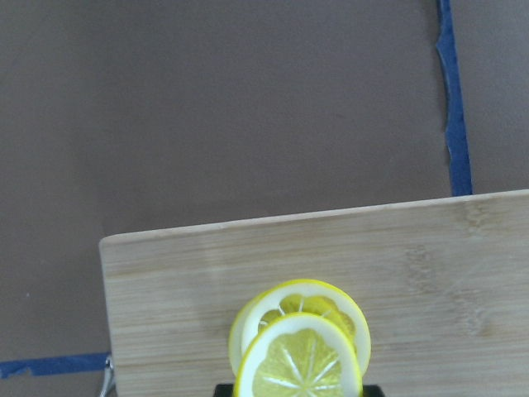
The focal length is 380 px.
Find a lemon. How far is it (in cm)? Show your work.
Location: (302, 356)
Endpoints: (245, 354), (355, 354)
Apparent size = 355 - 245 = 110 px
Actual size: about 3.8 cm
Depth = focal length * actual size / apparent size = 380 * 3.8 / 110 = 13.1 cm
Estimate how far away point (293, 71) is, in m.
0.200
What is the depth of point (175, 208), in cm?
20.8
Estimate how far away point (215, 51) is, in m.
0.203
